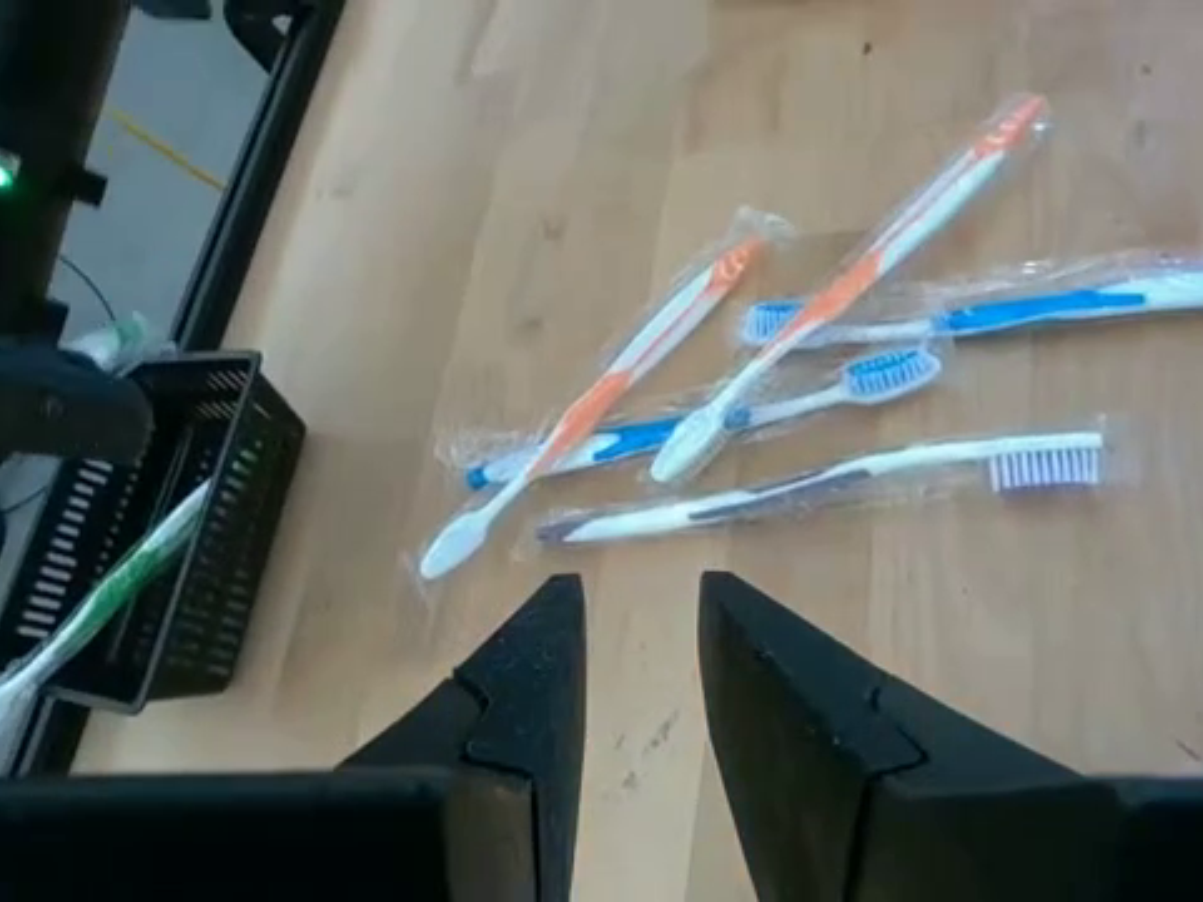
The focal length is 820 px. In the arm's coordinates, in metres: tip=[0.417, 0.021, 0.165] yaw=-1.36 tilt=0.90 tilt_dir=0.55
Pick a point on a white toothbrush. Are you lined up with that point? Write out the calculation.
White toothbrush: at (890, 374)
Where the gripper would land if lowered straight down: (809, 755)
Offset right in the image ~ 0.045 m
Offset up in the image ~ 0.118 m
Image right, in the arm's axes = (cos(yaw), sin(yaw)) = (cos(-1.36), sin(-1.36)) = (0.209, -0.978)
Image up, in the arm's axes = (-sin(yaw), cos(yaw)) = (0.978, 0.209)
Move = offset right * image right + offset up * image up = 0.045 * (0.209, -0.978) + 0.118 * (0.978, 0.209) = (0.125, -0.019) m
Target = tip + move = (0.417, 0.021) + (0.125, -0.019) = (0.542, 0.002) m
Distance to move = sqrt(0.125**2 + (-0.019)**2) = 0.126 m
Lined up (within 0.02 m)? 0.126 >= 0.02, so no
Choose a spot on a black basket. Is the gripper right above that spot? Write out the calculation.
Black basket: at (199, 389)
Where the gripper would land if lowered straight down: (809, 755)
Offset right in the image ~ -0.257 m
Offset up in the image ~ 0.175 m
Image right, in the arm's axes = (cos(yaw), sin(yaw)) = (cos(-1.36), sin(-1.36)) = (0.209, -0.978)
Image up, in the arm's axes = (-sin(yaw), cos(yaw)) = (0.978, 0.209)
Move = offset right * image right + offset up * image up = -0.257 * (0.209, -0.978) + 0.175 * (0.978, 0.209) = (0.117, 0.288) m
Target = tip + move = (0.417, 0.021) + (0.117, 0.288) = (0.534, 0.309) m
Distance to move = sqrt(0.117**2 + 0.288**2) = 0.311 m
Lined up (within 0.02 m)? 0.311 >= 0.02, so no
